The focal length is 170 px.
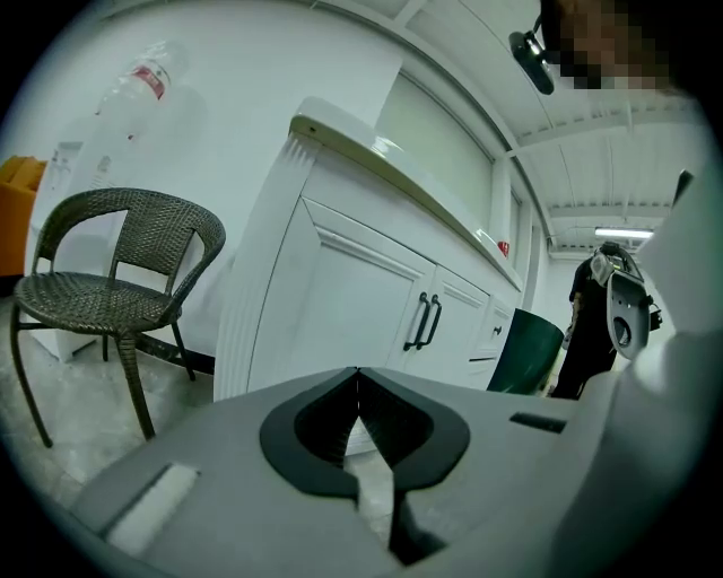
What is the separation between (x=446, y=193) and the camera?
292 mm

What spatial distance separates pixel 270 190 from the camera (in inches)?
7.56

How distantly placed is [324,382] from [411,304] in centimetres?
27.0

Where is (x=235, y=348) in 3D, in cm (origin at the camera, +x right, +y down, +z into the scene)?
(-16.8, 8.6, 19.7)

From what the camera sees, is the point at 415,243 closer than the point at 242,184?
Yes

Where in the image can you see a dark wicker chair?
[107, 271]

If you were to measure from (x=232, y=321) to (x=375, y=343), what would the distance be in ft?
0.762

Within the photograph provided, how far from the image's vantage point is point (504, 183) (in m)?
1.477

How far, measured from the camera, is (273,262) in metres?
0.209

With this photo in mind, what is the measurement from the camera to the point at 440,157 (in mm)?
1172

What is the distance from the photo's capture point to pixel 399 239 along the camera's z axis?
0.953ft

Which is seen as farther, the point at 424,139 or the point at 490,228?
the point at 490,228

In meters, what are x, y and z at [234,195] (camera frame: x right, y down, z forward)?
(-0.500, -0.365, 0.554)

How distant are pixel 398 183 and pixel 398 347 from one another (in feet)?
1.002

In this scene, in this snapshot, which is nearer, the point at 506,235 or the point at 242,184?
the point at 242,184

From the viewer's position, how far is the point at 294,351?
0.777 feet

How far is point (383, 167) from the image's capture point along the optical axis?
23.7cm

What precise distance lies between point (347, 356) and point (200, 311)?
0.677 metres

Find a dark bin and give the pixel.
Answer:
[523,349]
